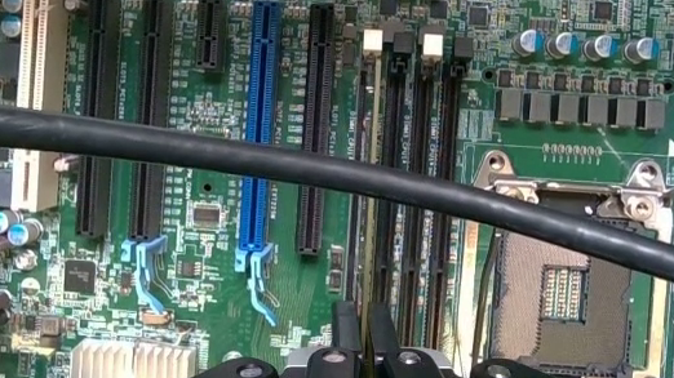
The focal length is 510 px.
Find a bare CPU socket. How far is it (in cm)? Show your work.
Location: (554, 289)
Edge pixels: (497, 300), (626, 311)
Span in pixels = √((626 - 497)² + (311 - 300)²) = 129 px
Real span ≈ 4.9 cm
Depth = focal length × real span / span in pixels = 510 × 4.9 / 129 = 19.4 cm
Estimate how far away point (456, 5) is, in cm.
19.0
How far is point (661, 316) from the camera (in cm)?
18.8
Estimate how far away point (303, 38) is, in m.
0.193
